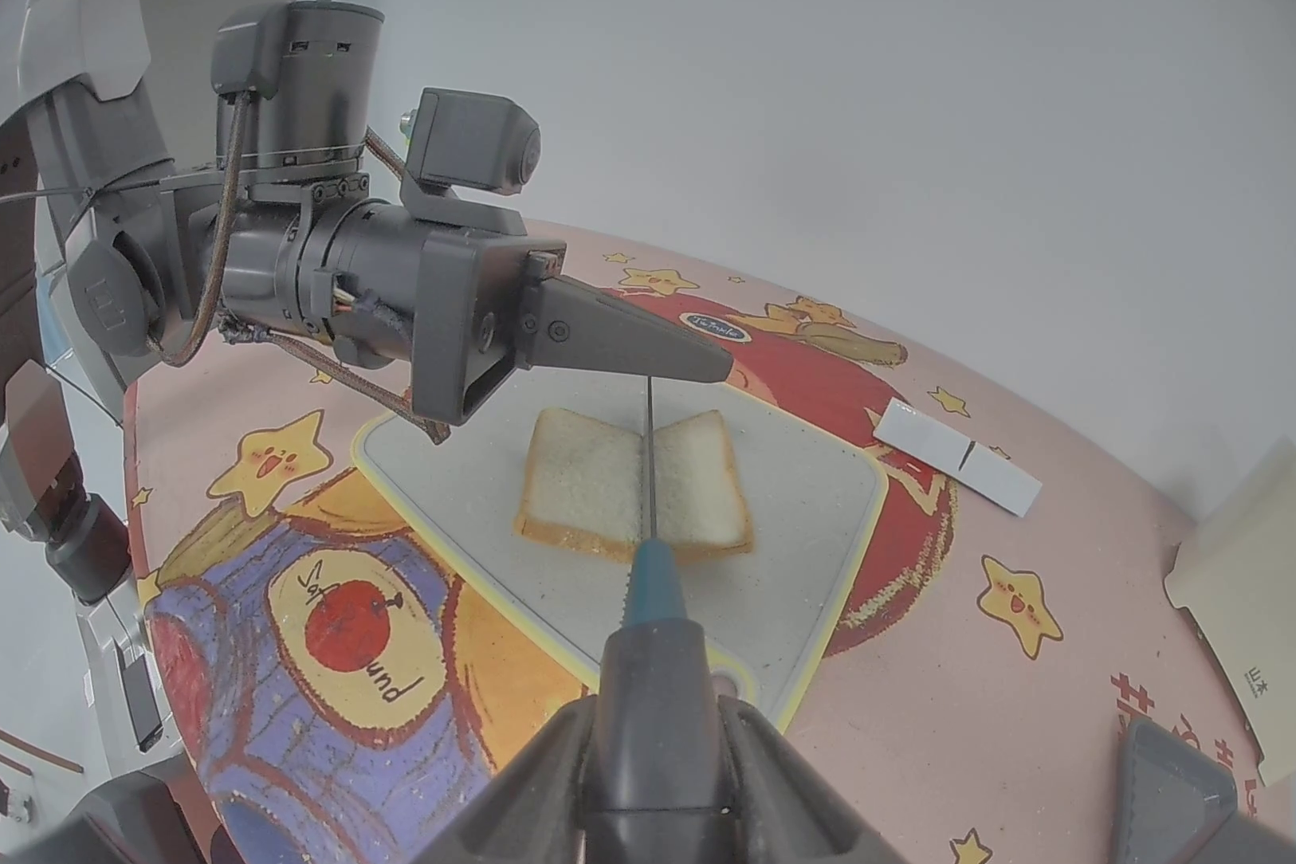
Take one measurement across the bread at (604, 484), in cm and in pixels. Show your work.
True span ≈ 9.9 cm
Edges: (524, 483), (742, 488)
Span in pixels = √((742 - 524)² + (488 - 483)²) = 218 px
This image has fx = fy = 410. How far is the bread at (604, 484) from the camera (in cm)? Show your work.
Distance = focal length · true span / span in pixels = 410 · 9.9 / 218 = 18.6 cm
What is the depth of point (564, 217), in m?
0.531
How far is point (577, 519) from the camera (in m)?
0.169
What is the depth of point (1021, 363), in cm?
33.7
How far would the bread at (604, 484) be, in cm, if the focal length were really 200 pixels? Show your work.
Distance = focal length · true span / span in pixels = 200 · 9.9 / 218 = 9.1 cm
